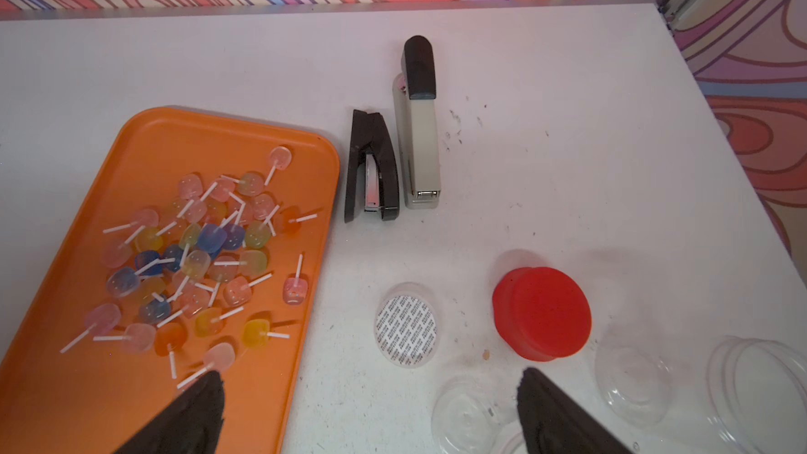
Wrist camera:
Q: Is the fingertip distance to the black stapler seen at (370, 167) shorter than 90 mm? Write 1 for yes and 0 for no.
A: 0
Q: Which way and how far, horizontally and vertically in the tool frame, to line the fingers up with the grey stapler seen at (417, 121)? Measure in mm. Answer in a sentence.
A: You'd move 36 mm to the right and 33 mm up.
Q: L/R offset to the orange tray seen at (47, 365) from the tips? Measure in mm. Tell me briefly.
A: Roughly 259 mm to the left.
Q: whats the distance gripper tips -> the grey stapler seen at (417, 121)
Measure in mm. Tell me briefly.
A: Something like 227 mm.
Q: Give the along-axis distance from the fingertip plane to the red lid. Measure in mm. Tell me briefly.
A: 122 mm along the approach axis.
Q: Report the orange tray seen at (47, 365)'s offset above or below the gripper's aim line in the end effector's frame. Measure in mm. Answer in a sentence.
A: The up/down offset of the orange tray seen at (47, 365) from the tool axis, in the tool frame, is 120 mm down.
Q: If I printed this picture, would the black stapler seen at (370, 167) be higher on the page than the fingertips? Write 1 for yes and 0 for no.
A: 1.
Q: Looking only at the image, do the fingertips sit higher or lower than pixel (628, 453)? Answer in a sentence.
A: The fingertips are higher in the image.
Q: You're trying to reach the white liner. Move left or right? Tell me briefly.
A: right
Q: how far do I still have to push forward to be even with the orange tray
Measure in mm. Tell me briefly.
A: Approximately 99 mm.
